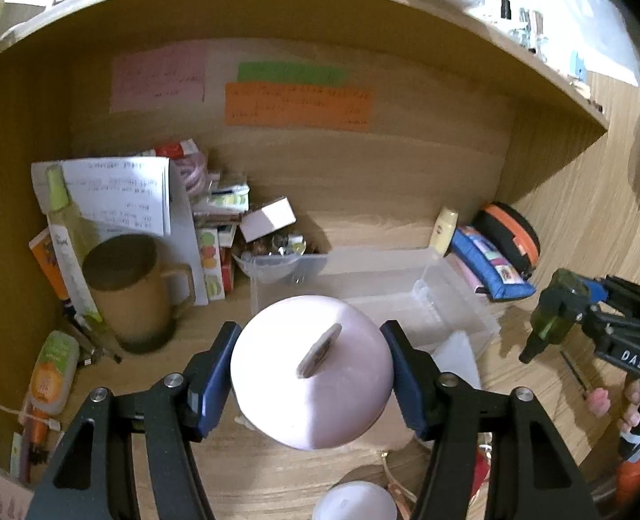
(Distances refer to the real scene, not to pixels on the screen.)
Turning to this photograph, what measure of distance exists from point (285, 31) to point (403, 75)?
18.0 cm

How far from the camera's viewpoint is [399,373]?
0.288 feet

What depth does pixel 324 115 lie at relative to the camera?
328 mm

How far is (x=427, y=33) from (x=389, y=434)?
1.188ft

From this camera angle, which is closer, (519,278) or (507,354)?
(507,354)

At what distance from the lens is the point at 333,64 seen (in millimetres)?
286

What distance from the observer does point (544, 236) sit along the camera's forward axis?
364 millimetres

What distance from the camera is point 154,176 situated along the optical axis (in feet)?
0.607

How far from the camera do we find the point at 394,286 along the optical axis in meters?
0.387

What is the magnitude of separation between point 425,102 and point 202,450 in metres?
0.512

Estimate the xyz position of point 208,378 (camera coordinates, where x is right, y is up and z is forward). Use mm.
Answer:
(-34, -37, 74)

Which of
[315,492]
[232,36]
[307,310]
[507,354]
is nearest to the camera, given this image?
[307,310]

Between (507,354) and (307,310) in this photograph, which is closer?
(307,310)

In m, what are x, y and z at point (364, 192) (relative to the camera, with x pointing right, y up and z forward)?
(0.070, 0.104, 0.412)

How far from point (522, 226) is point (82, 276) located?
0.624 metres

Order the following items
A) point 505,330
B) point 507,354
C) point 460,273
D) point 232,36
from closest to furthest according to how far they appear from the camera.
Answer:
1. point 232,36
2. point 507,354
3. point 505,330
4. point 460,273

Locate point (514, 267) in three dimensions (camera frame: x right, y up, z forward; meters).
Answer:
(0.333, -0.014, 0.385)

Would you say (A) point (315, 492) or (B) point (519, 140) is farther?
(B) point (519, 140)

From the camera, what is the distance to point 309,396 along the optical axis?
2.99 inches

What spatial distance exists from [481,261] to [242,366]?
426 mm

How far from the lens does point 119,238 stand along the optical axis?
0.241 metres

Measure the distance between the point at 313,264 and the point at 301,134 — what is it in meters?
0.171

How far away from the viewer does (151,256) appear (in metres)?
0.237
